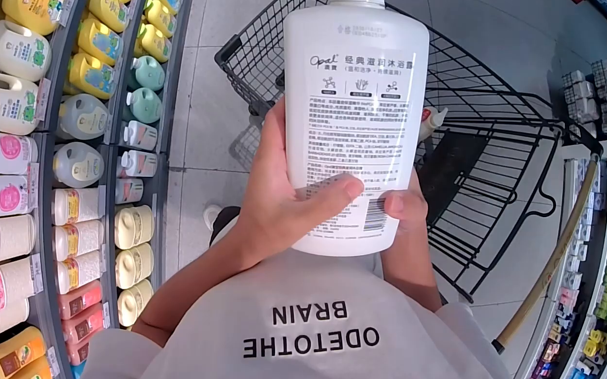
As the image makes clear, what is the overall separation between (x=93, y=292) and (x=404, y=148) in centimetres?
103.3

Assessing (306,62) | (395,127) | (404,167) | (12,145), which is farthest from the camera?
(12,145)

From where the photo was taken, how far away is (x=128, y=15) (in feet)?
2.577

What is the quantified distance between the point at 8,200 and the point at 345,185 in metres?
0.688

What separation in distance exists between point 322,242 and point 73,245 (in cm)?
81.9

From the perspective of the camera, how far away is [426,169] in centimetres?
75.6

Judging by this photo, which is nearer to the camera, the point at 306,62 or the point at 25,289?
the point at 306,62

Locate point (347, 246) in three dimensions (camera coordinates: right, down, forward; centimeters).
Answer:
(3.6, 4.6, 24.0)

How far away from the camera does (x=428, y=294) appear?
329 mm

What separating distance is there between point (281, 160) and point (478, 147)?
2.074 ft

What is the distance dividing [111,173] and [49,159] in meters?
0.319

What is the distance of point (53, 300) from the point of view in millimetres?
523

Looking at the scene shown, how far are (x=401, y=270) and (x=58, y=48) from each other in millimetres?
857

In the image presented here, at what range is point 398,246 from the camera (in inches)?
12.01

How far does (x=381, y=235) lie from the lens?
241 millimetres

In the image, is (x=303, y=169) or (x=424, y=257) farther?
(x=424, y=257)

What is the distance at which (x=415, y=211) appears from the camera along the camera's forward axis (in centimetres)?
22.8

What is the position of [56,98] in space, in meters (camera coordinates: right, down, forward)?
(-0.585, -0.227, 0.510)

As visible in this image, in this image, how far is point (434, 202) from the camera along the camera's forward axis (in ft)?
2.152

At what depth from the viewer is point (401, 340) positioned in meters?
0.196

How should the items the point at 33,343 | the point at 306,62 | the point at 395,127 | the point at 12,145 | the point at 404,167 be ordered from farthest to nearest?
the point at 33,343, the point at 12,145, the point at 404,167, the point at 395,127, the point at 306,62

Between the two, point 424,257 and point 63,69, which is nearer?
point 424,257

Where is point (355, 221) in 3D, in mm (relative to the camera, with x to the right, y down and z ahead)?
(40, 25, 228)
